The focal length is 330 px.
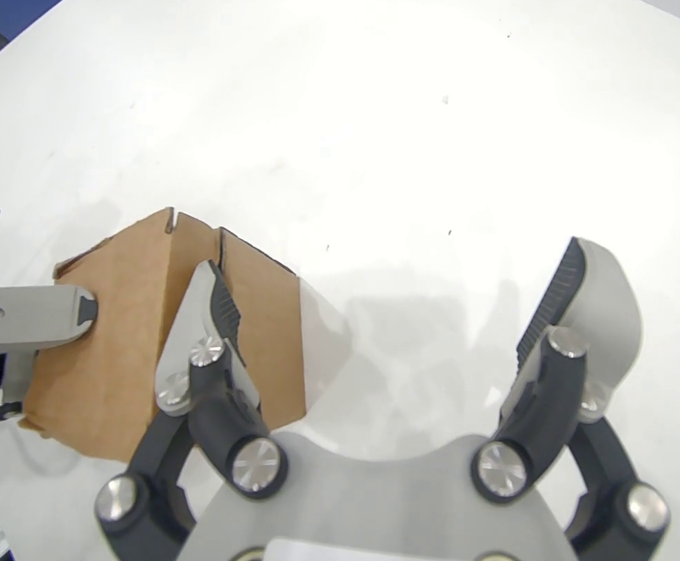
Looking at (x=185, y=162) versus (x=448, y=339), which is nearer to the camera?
(x=448, y=339)

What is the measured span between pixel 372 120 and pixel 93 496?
11.98 inches

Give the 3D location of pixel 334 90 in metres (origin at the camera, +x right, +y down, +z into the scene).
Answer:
(-0.003, -0.153, 0.253)

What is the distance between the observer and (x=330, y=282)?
21.1 cm

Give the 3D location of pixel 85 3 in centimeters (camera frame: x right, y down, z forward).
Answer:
(-32.6, -34.6, 38.3)

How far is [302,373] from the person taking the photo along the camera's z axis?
7.83 inches

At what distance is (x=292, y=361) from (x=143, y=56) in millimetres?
346

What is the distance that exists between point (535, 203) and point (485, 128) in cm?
6.6

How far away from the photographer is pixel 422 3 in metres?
0.260

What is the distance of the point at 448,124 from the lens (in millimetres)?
221

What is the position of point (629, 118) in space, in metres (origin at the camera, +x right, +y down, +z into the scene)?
(0.197, -0.109, 0.192)

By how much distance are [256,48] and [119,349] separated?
28.4cm

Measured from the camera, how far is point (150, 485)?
7.8 centimetres

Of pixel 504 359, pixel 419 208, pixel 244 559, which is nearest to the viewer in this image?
pixel 244 559

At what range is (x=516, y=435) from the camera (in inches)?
2.44

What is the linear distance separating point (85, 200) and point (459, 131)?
0.998 feet

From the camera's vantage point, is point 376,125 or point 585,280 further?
point 376,125

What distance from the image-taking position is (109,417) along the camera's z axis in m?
0.125

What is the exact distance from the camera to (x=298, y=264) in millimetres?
219

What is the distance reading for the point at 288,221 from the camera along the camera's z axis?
0.230 m

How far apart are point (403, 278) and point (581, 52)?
0.222 metres

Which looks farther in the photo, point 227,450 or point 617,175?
point 617,175

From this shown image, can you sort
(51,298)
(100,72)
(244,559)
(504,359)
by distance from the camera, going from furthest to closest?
(100,72)
(504,359)
(51,298)
(244,559)
